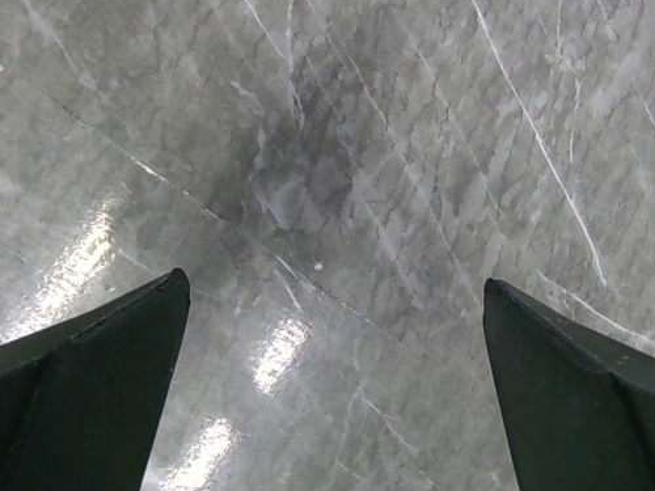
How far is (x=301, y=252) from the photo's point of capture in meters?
0.246

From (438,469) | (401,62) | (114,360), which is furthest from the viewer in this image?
(438,469)

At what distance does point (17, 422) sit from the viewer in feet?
0.259

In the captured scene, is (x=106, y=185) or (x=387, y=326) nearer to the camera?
(x=106, y=185)

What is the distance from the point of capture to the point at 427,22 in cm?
25.0

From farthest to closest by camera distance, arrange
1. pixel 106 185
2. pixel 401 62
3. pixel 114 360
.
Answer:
pixel 401 62 > pixel 106 185 > pixel 114 360

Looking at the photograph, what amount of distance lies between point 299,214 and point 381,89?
0.241ft

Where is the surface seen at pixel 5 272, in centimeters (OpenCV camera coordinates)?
(-13.2, 1.1, 21.6)

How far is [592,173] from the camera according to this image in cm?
28.4

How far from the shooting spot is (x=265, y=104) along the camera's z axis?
23.5 cm

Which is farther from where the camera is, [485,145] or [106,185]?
[485,145]

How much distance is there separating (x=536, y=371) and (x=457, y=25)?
206 millimetres

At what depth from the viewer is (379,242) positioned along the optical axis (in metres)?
0.256

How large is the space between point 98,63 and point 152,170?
0.049 metres

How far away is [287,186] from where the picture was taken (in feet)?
0.791

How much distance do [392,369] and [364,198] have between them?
0.293ft

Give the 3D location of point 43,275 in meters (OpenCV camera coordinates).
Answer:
(-0.118, 0.012, 0.219)

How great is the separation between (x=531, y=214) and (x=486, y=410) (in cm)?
11.1

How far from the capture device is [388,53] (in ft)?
0.809

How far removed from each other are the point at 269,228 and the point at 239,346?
5.7cm

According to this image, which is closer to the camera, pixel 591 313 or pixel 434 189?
pixel 434 189

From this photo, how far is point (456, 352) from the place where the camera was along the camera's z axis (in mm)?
273

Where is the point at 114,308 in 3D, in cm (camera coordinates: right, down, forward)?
(-4.7, 1.4, 11.5)
